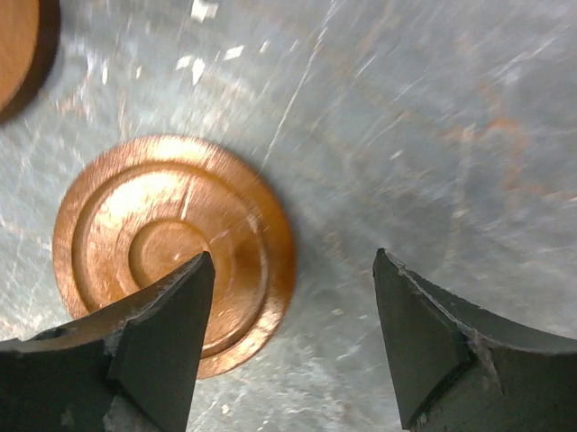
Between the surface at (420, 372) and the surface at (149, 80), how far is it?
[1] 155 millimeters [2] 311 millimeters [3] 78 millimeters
1
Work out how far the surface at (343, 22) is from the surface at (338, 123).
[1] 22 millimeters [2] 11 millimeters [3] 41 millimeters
3
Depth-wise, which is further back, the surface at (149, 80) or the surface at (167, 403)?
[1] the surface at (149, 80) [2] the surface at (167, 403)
1
